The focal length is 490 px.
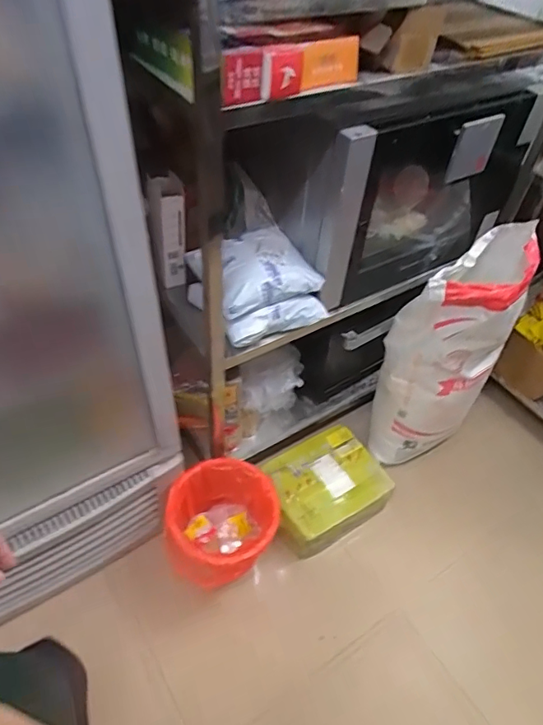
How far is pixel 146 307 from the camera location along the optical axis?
1090 millimetres

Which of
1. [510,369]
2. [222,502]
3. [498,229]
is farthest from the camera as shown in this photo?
[510,369]

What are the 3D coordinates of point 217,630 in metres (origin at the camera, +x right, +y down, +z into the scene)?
(-0.153, 0.762, 1.394)

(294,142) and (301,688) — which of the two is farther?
(301,688)

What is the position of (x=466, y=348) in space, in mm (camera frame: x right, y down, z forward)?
(487, -34, 1227)

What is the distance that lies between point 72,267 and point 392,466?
114.0 centimetres

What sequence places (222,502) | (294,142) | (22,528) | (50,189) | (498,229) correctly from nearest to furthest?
(50,189) < (294,142) < (22,528) < (498,229) < (222,502)

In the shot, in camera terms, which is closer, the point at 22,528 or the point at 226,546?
the point at 22,528

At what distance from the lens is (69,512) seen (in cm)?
110.6

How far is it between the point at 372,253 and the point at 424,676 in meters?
1.105

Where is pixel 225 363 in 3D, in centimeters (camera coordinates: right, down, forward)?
(-10.2, 0.3, 107.2)

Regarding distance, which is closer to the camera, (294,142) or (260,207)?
(294,142)

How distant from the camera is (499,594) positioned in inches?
54.03

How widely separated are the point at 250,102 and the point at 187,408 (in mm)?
918

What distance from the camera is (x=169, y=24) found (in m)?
0.714

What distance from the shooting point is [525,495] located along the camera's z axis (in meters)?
1.621

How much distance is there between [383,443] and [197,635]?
0.781 m

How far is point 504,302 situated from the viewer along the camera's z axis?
3.518 ft

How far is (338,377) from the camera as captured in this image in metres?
1.543

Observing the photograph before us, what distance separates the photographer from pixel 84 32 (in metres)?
0.519

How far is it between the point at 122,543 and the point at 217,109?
3.681 feet

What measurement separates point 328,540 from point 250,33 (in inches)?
47.30

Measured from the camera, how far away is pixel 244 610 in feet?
4.624
